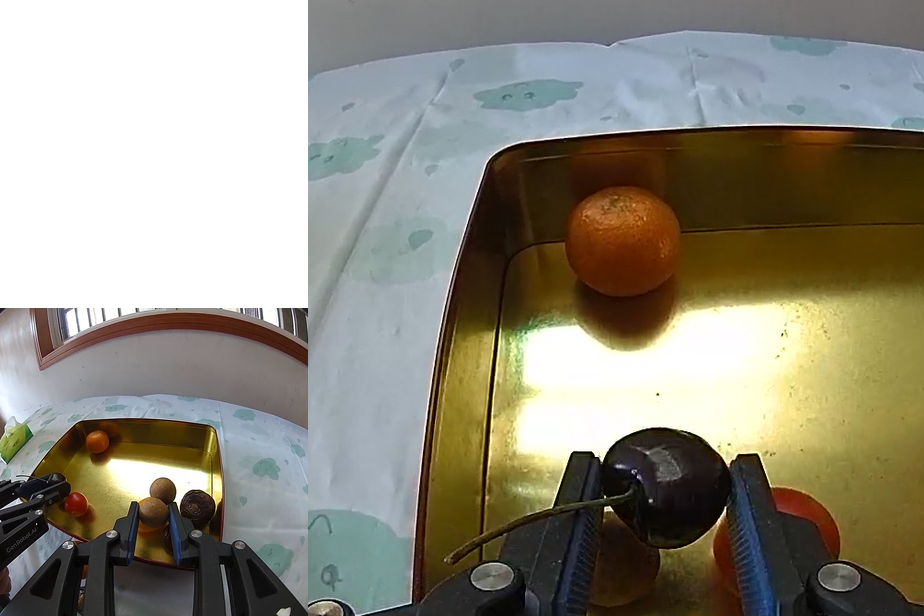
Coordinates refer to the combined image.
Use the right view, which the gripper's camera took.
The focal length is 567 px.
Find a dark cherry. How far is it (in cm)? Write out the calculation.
Pixel: (670, 482)
Edge pixels: (626, 436), (708, 530)
Apparent span = sqrt((708 - 626)**2 + (530 - 436)**2) = 125 px
Actual span ~ 2.5 cm
Depth = focal length * actual span / apparent span = 567 * 2.5 / 125 = 11.3 cm
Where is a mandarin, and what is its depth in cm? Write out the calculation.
Pixel: (621, 240)
Edge pixels: (564, 242), (680, 242)
Apparent span = 680 - 564 = 116 px
Actual span ~ 4.1 cm
Depth = focal length * actual span / apparent span = 567 * 4.1 / 116 = 20.0 cm
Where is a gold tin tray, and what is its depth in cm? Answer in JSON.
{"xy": [842, 178], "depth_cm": 21.8}
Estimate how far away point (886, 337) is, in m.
0.197
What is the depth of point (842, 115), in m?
0.313
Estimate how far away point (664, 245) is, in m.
0.197
